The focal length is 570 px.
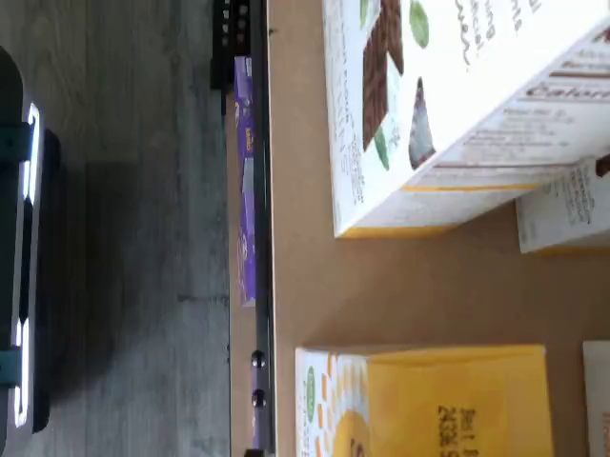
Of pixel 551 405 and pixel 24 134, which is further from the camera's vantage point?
pixel 24 134

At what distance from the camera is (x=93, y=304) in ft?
3.05

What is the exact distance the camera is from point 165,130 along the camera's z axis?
3.293ft

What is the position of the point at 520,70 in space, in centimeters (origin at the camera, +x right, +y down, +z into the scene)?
(3.8, -3.1, 10.6)

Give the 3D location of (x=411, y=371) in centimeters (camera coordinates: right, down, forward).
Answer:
(2.2, 3.0, 12.9)

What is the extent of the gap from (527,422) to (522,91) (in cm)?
7.4

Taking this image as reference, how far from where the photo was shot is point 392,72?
174mm

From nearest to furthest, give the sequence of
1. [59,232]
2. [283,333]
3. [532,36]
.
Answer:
[532,36], [283,333], [59,232]

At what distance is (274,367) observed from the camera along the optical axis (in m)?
0.26

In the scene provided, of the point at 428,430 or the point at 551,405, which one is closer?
the point at 428,430

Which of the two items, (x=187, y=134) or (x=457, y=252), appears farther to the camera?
(x=187, y=134)

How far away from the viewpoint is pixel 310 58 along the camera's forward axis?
287mm

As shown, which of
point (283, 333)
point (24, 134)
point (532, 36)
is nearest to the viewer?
point (532, 36)

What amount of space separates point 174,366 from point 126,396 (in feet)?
0.28

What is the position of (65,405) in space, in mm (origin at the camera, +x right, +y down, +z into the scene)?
(-384, 257, 897)

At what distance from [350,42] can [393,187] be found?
0.07m

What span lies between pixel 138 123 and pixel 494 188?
90.6 cm

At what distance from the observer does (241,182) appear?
2.863 ft

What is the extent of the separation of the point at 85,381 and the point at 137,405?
0.09 metres

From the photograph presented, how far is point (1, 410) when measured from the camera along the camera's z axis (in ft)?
1.93

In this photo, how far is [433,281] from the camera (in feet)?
0.90

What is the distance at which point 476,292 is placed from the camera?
0.911 ft

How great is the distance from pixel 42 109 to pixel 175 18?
28.4cm
